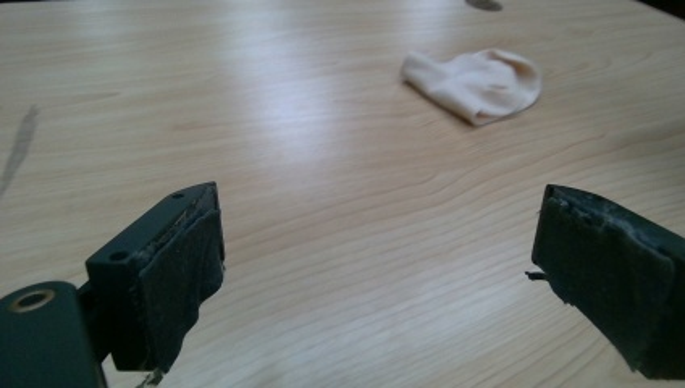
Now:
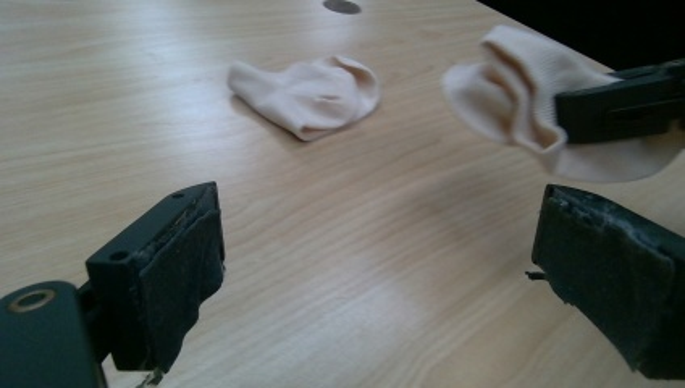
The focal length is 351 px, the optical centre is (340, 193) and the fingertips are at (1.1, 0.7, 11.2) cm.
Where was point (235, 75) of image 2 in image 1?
[409, 63]
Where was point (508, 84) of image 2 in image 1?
out of view
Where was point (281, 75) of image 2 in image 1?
[450, 65]
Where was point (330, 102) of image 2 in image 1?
[499, 92]
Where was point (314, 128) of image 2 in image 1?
[485, 114]
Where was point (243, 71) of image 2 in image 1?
[417, 60]
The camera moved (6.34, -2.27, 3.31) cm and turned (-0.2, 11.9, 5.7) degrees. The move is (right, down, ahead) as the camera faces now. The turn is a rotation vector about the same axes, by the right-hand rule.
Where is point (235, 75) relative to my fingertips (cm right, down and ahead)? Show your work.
Match in image 1: (409, 63)
Lens distortion: small
With the camera's turn undone = (409, 63) rotated by (0.2, -11.9, -5.7) degrees = (322, 61)
Parallax in x = 322 - 235 = 87 px
Pixels from centre = 322 - 340 = -18 px
Depth = (focal length * move right - pixels from centre * move ahead) / parallax = (351 * 6.34 - (-18) * 3.31) / 87 = (2225.34 - (-59.58)) / 87 = 2284.92 / 87 = 26.3 cm
Right of the camera = (x - centre x) * depth / focal length = (235 - 340) * 26.3 / 351 = -7.9 cm
Down from the camera = (y - centre y) * depth / focal length = (75 - 193) * 26.3 / 351 = -8.8 cm
Offset = (right, down, depth) - fingertips = (-7.9, -8.8, 26.3) - (1.1, 0.7, 11.2) = (-9.0, -9.5, 15.1) cm
Between the fingers? no
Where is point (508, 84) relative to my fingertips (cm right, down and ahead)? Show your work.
Match in image 1: out of view, so can't triangulate
Depth by eye ~ 15.2 cm
Right of the camera = (x - centre x) * depth / focal length = (508 - 340) * 15.2 / 351 = 7.3 cm
Down from the camera = (y - centre y) * depth / focal length = (84 - 193) * 15.2 / 351 = -4.7 cm
Offset = (right, down, depth) - fingertips = (7.3, -4.7, 15.2) - (1.1, 0.7, 11.2) = (6.2, -5.4, 4.0) cm
Between the fingers? no
